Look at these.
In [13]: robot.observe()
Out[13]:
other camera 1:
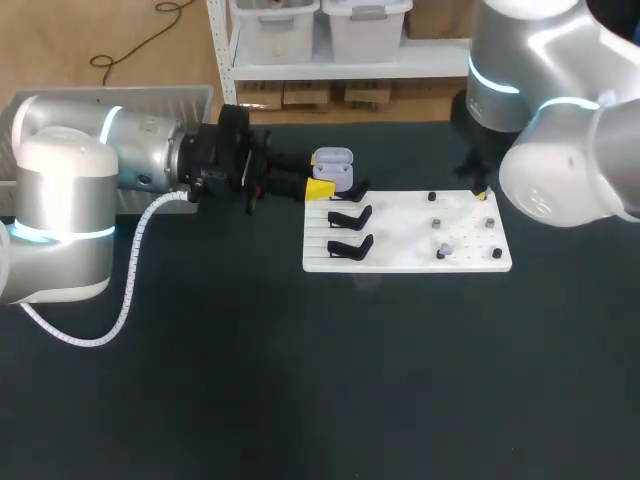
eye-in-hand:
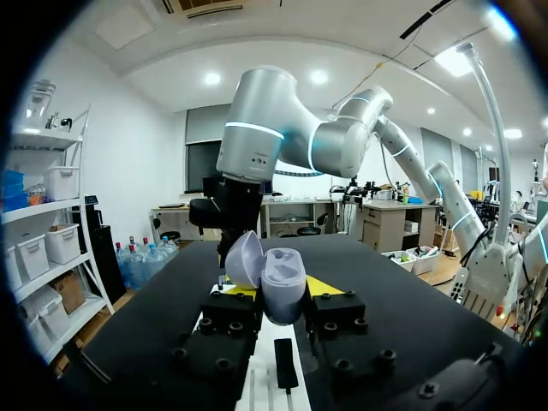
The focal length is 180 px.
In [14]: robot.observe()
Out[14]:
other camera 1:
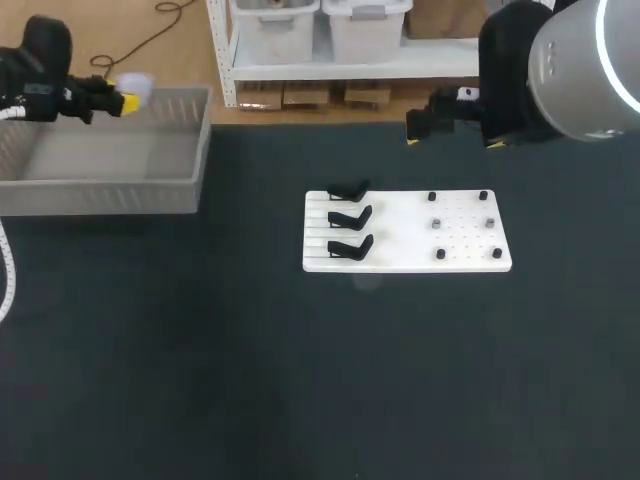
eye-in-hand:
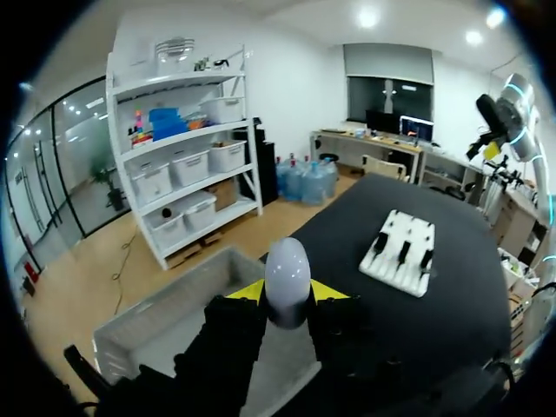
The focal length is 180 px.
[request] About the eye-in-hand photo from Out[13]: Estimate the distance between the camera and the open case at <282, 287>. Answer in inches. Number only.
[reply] 3.6
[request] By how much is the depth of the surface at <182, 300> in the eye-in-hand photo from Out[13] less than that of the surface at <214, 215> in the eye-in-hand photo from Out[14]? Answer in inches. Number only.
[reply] 49.8
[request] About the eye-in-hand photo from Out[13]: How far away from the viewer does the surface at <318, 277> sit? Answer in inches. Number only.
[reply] 16.0
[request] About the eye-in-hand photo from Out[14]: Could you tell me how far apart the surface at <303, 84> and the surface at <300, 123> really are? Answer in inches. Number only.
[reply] 25.3
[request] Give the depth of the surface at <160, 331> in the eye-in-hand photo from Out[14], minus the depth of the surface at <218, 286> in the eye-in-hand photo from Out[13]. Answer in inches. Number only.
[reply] -4.9
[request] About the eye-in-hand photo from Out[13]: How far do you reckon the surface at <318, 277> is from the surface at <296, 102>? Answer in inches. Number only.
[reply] 14.8
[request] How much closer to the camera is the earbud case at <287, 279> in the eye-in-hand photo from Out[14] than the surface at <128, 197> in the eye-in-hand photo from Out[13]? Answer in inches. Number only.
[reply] 61.7
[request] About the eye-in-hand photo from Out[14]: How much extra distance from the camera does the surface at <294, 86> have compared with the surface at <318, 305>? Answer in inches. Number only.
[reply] 81.9
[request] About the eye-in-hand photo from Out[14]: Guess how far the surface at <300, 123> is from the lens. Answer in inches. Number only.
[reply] 98.3
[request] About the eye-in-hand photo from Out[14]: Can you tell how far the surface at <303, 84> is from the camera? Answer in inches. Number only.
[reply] 88.4
